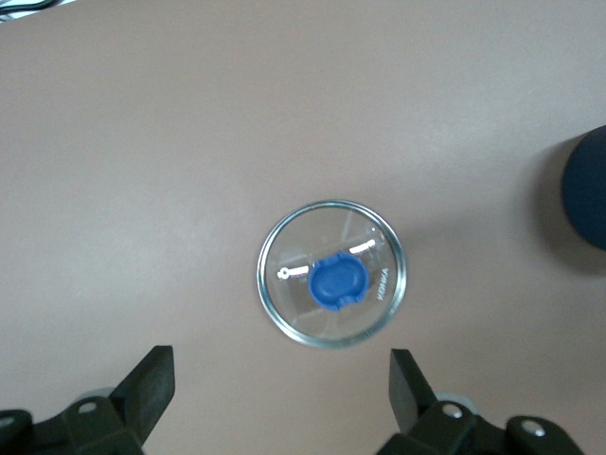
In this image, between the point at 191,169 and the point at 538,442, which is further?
the point at 191,169

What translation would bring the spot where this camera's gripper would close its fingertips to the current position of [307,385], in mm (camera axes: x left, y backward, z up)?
(-12, -270, -120)

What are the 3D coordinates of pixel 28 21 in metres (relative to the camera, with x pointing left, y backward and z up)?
(0.313, -0.413, 0.237)

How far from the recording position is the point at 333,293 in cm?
38.3

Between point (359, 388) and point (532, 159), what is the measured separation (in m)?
0.344

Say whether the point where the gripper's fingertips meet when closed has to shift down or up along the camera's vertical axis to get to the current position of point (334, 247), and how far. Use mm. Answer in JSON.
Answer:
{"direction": "up", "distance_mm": 43}

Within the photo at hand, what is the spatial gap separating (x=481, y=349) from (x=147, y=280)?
15.98 inches

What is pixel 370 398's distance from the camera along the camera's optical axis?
43.8cm

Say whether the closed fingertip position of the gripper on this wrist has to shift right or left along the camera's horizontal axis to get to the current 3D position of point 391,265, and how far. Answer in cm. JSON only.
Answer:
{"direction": "right", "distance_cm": 11.1}

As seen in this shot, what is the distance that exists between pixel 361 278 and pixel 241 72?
270 millimetres

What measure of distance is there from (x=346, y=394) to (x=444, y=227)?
0.231 metres

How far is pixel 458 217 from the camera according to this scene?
43.6cm

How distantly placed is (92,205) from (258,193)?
192 millimetres

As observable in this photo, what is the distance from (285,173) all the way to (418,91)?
0.603 feet

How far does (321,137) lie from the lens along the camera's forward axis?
1.402 feet

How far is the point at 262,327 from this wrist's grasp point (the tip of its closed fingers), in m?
0.274

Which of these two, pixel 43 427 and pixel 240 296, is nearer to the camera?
pixel 43 427

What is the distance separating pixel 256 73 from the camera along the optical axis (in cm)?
42.3

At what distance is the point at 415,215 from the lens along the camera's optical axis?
434 mm

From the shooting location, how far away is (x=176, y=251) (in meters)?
0.425

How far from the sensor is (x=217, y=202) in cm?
42.5

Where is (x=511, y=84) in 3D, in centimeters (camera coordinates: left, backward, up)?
(-24.5, -43.4, 17.5)

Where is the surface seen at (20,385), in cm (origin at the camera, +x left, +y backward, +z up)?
(33.1, -42.2, -17.8)

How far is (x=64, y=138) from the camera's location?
417 millimetres
